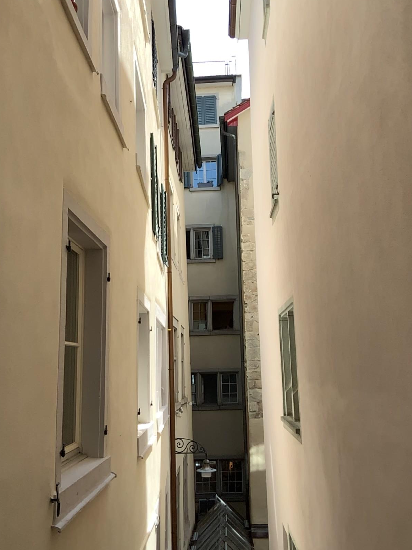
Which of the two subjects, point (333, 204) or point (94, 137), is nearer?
point (333, 204)

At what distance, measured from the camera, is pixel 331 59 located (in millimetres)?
3447

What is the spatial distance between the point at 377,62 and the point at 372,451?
6.28 ft

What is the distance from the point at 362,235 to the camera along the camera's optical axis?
2893mm

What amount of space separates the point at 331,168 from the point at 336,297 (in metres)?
0.84

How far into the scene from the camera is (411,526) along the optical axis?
2269 millimetres

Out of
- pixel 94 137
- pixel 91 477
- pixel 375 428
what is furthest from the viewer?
pixel 94 137

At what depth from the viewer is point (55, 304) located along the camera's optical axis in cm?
294

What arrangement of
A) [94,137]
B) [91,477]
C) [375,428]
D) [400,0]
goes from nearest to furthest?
[400,0]
[375,428]
[91,477]
[94,137]

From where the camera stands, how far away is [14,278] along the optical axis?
232 centimetres

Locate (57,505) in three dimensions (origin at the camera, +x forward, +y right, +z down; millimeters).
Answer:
(2952, -790, 1232)

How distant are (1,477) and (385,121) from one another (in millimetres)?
2168

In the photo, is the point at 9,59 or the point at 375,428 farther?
the point at 375,428

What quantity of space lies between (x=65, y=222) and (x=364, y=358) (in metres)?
1.89

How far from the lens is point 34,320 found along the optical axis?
8.43 ft

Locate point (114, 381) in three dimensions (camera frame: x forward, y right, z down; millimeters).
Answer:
(4431, -733, 859)

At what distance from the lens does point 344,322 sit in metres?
3.37

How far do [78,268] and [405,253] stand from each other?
2.50m

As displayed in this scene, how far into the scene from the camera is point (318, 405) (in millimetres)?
4355

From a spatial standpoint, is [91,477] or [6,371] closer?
[6,371]

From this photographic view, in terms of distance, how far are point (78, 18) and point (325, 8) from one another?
1.57 m

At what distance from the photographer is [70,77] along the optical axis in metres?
3.22

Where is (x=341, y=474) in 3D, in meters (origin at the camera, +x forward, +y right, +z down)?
(3.58, 0.88, 1.30)
